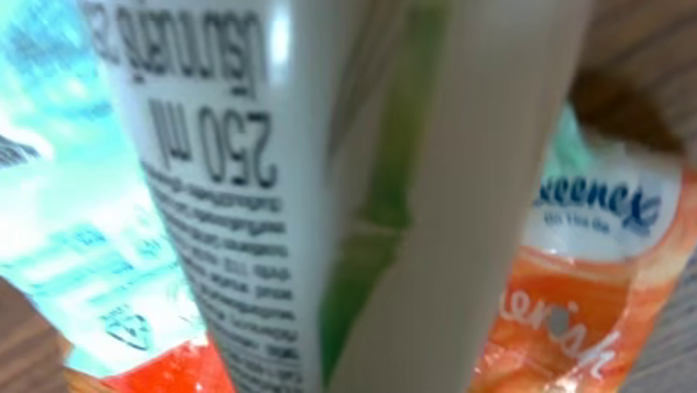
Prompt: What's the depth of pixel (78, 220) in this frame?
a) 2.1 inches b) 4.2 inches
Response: b

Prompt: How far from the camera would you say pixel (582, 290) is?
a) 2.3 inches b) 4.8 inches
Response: b

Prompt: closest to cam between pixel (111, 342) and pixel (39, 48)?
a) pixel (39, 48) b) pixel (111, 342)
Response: a

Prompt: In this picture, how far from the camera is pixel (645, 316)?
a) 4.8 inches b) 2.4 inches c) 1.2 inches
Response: a

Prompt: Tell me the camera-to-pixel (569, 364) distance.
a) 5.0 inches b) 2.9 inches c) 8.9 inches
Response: a

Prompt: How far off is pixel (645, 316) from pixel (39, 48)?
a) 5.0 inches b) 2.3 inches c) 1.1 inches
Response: a

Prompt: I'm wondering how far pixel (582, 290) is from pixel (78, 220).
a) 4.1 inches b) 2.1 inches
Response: a

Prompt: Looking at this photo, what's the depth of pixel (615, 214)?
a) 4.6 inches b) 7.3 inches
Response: a

